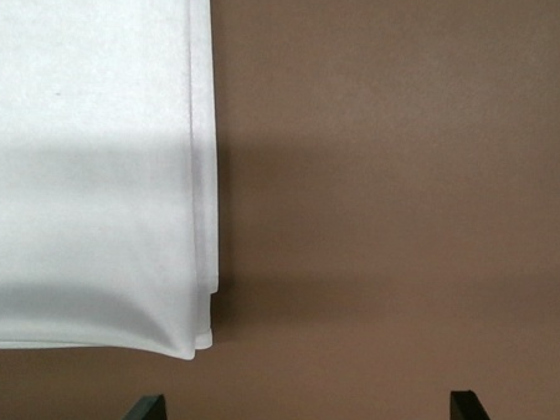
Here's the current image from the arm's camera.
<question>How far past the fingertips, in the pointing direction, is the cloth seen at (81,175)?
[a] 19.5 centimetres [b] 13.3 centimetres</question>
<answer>[b]</answer>
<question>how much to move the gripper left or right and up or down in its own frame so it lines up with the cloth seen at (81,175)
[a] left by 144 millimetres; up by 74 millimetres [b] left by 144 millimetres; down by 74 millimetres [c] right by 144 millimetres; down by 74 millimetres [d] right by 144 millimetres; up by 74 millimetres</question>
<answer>[a]</answer>
